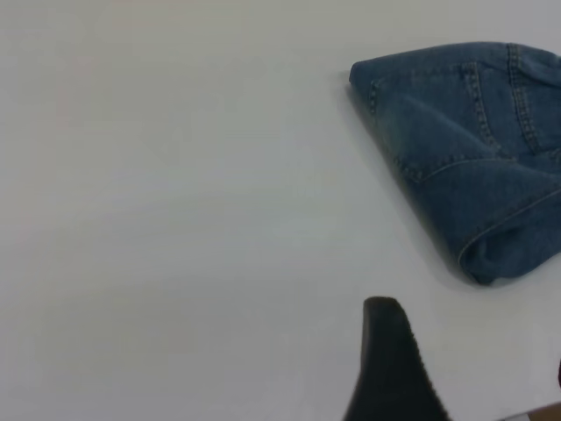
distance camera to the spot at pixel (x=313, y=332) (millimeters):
450
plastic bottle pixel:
not found
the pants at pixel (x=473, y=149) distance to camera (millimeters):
510
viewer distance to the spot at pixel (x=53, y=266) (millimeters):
455
